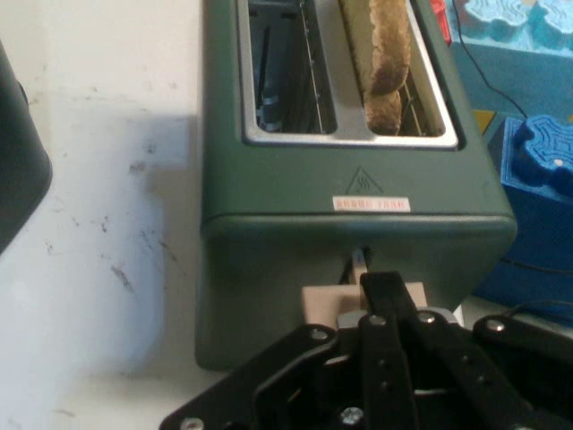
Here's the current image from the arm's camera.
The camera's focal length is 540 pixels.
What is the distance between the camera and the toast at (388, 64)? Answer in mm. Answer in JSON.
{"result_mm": 224}
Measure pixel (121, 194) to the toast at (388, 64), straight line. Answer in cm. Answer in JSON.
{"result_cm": 24.6}
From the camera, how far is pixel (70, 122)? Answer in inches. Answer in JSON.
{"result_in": 17.1}
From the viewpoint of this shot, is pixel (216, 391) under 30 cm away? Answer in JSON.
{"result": true}
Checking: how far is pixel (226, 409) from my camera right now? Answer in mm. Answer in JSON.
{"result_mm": 107}
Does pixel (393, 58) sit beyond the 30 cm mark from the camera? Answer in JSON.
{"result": false}
